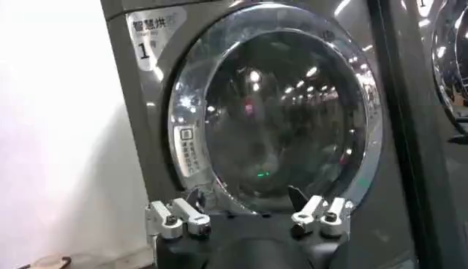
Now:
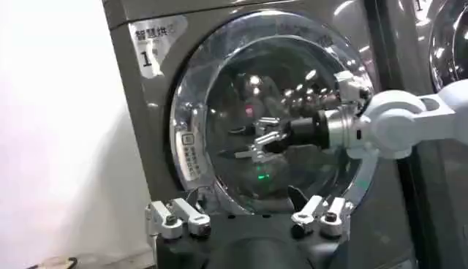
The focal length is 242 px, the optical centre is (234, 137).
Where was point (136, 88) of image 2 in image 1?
[133, 83]
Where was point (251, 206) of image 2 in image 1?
[252, 205]
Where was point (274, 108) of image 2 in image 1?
[274, 105]
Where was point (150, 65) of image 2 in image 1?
[148, 57]
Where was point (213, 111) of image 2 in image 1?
[211, 107]
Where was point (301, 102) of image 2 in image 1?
[301, 100]
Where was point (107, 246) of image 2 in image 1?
[101, 246]
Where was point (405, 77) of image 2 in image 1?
[406, 74]
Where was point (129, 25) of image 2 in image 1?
[127, 15]
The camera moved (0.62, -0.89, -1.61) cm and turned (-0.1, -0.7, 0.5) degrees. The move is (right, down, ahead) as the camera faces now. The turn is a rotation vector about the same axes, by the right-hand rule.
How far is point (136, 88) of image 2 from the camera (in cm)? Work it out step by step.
Match in image 1: (133, 83)
Lens distortion: small
Corrected for the turn = (133, 83) rotated by (0.1, 0.7, -0.5) degrees = (136, 84)
Shift in y = 84 - 88 = -4 px, too small to triangulate
Depth: about 52.5 cm
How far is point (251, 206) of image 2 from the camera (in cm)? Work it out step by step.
Match in image 1: (252, 205)
Lens distortion: small
Corrected for the turn = (252, 205) rotated by (0.1, 0.7, -0.5) degrees = (256, 204)
Shift in x = 256 - 251 = 5 px, too small to triangulate
Depth: about 56.7 cm
